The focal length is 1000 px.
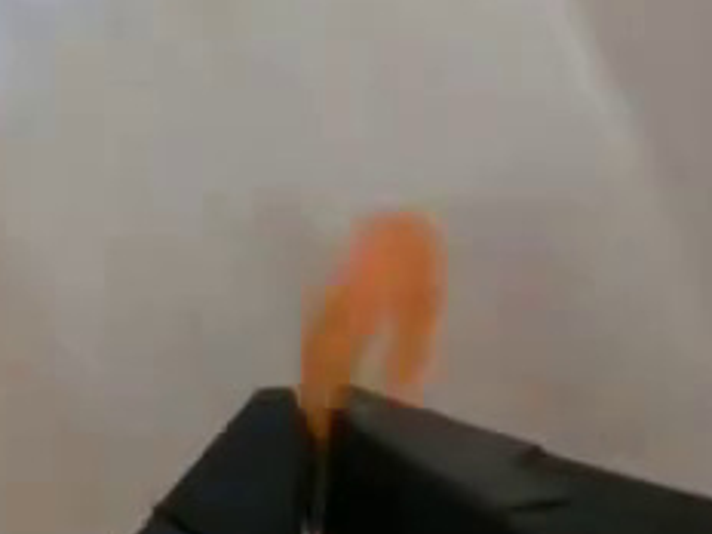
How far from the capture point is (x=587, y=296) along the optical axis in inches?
5.74

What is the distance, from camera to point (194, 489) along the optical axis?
0.077m

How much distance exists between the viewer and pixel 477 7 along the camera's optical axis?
0.146m

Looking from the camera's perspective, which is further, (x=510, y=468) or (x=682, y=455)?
(x=682, y=455)

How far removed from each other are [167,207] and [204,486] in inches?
2.66

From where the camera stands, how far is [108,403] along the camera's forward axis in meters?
0.136

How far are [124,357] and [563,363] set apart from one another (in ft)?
0.201

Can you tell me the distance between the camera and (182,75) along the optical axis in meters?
0.140

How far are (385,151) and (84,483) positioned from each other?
0.206ft

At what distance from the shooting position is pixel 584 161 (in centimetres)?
14.7

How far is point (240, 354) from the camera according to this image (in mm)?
139

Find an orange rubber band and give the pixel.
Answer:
(379, 311)

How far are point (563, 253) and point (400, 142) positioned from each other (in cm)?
2.8

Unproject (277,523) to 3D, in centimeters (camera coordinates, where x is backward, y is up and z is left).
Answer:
(-7.2, -1.8, 0.6)

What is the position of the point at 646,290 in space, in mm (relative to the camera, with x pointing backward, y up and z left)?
(-147, -3, -40)

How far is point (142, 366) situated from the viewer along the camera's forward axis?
137 millimetres

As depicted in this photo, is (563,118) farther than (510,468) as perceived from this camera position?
Yes

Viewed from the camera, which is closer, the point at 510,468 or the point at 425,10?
the point at 510,468
